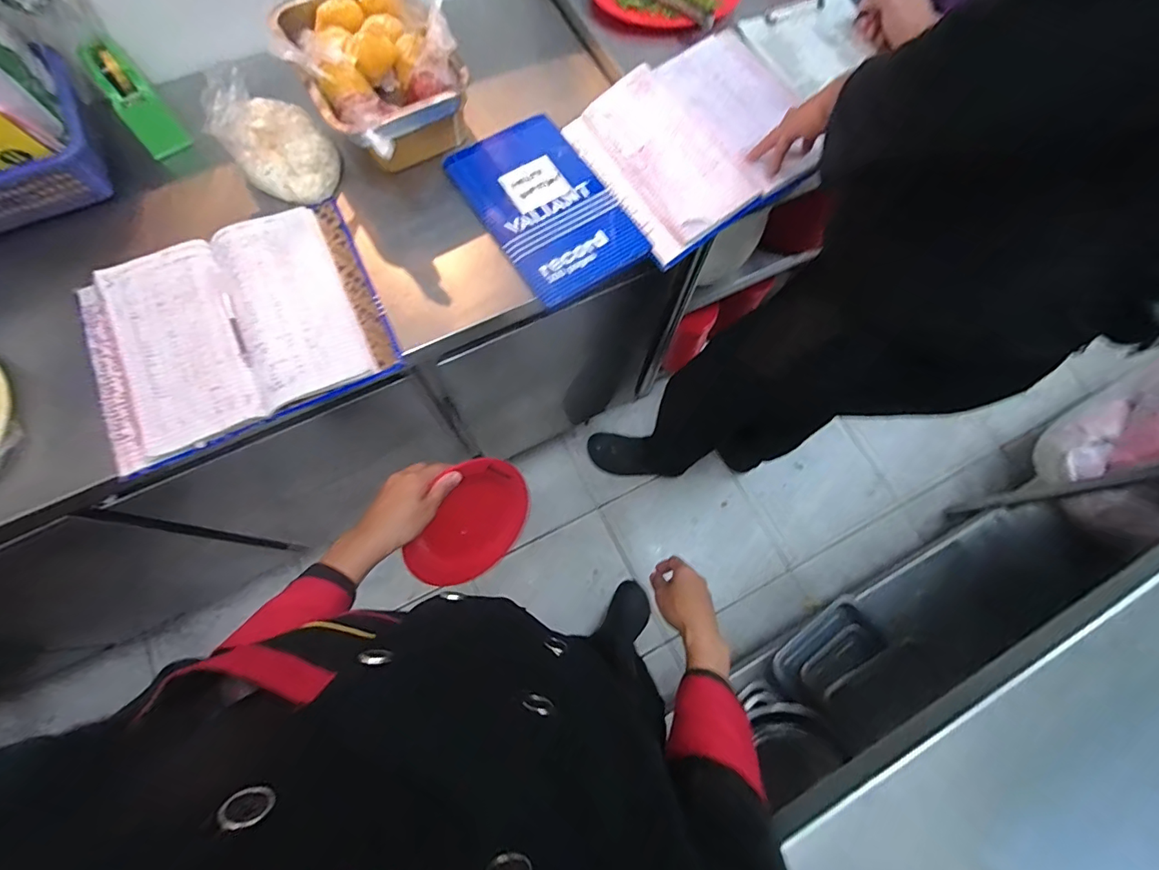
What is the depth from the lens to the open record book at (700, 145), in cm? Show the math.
Edge pixels: (613, 194), (783, 81)
True size across the line of sight ≈ 30.5 cm
Size in pixels = √((783 − 613)² + (194 − 81)²) = 204 px
Focal length ≈ 490 px
Depth = focal length × true size ÷ size in pixels = 490 × 30.5 ÷ 204 = 73.3 cm
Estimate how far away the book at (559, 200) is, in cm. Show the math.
Edge pixels: (494, 135), (601, 282)
True size across the line of sight ≈ 26.3 cm
Size in pixels = √((601 − 494)² + (282 − 135)²) = 182 px
Depth = focal length × true size ÷ size in pixels = 490 × 26.3 ÷ 182 = 70.8 cm
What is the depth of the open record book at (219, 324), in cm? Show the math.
Edge pixels: (95, 381), (372, 285)
True size across the line of sight ≈ 38.3 cm
Size in pixels = √((372 − 95)² + (381 − 285)²) = 293 px
Depth = focal length × true size ÷ size in pixels = 490 × 38.3 ÷ 293 = 64.1 cm
